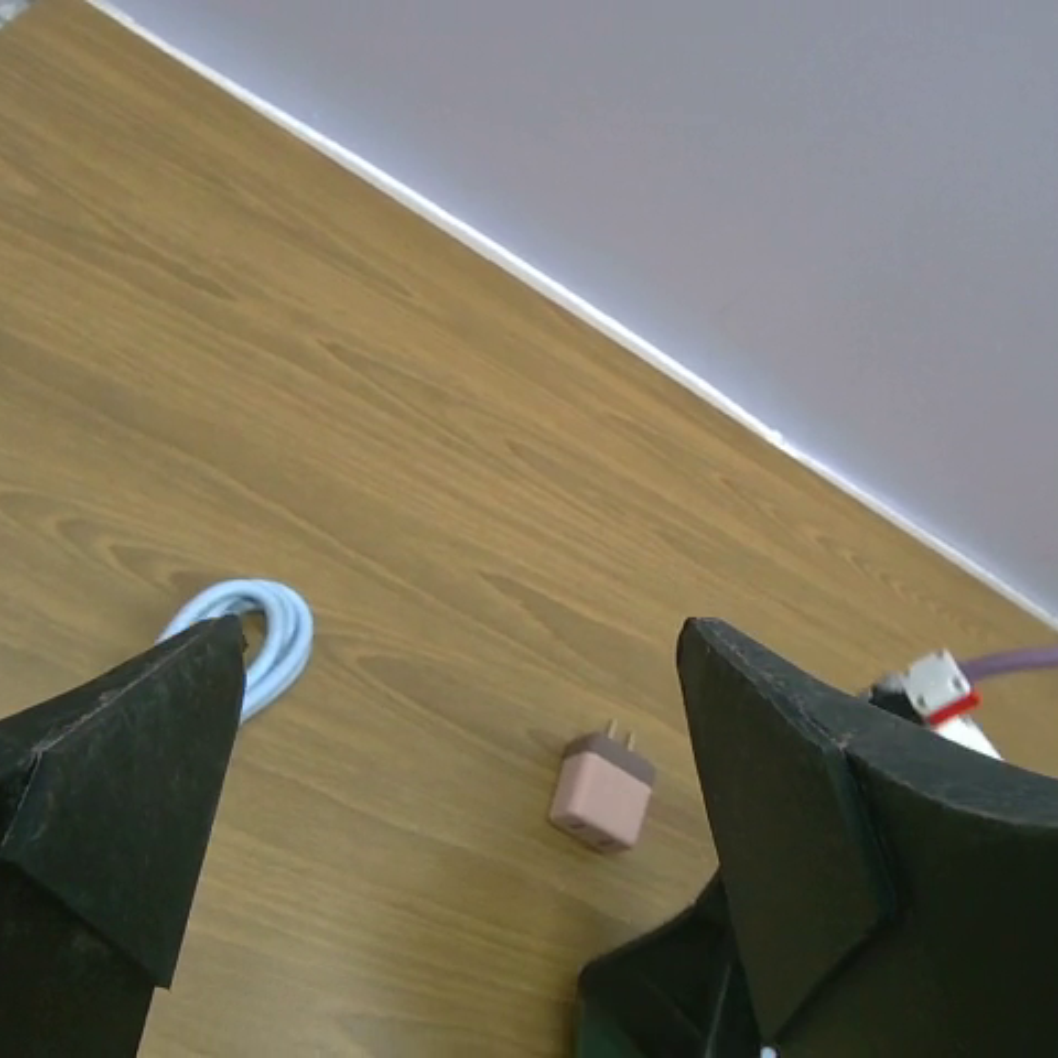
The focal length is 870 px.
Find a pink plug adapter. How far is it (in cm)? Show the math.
Location: (605, 781)
Edge pixels: (589, 845), (615, 738)
Span in the image = sqrt((615 - 589)^2 + (845 - 738)^2) = 110 px
Real span ≈ 5.2 cm
Depth = focal length * real span / span in the image = 870 * 5.2 / 110 = 41.1 cm
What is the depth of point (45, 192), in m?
0.435
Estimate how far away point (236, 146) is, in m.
0.516
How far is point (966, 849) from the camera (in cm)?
6.3
